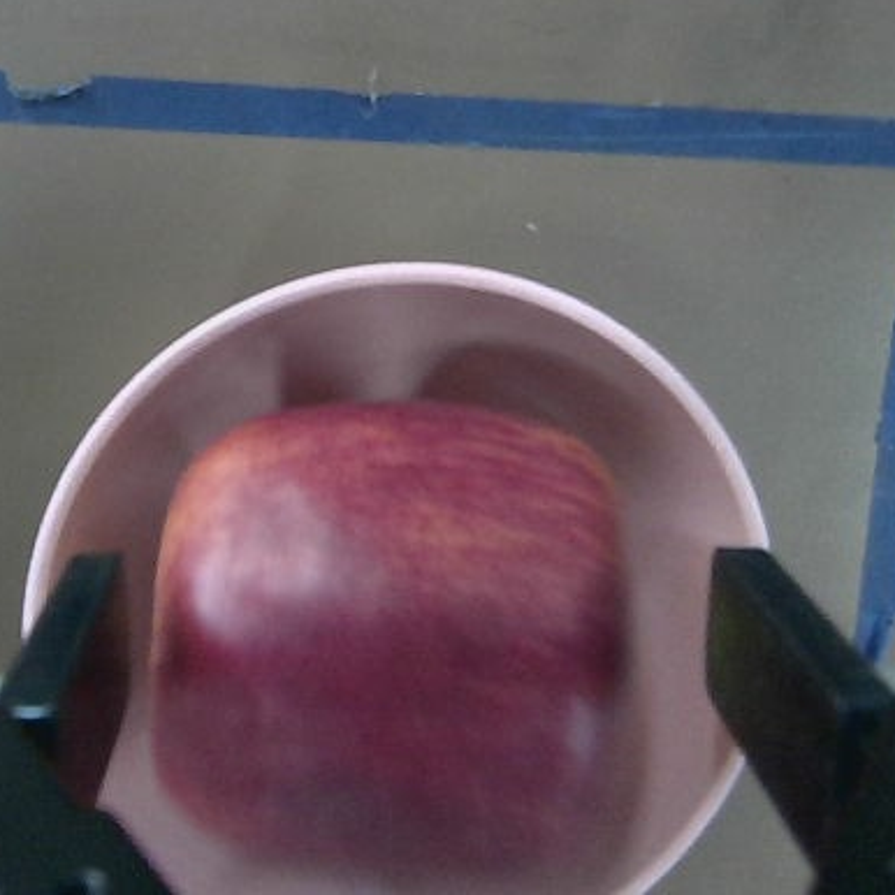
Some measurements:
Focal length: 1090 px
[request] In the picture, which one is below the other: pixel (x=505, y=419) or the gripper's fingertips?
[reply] The gripper's fingertips
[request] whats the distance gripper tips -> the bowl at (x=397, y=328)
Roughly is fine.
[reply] About 7 centimeters
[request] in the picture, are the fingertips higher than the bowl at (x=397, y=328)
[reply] No
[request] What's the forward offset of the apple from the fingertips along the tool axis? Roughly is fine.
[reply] About 1 centimeter
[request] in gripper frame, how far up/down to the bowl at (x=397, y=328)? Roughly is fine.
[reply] Up 3 centimeters
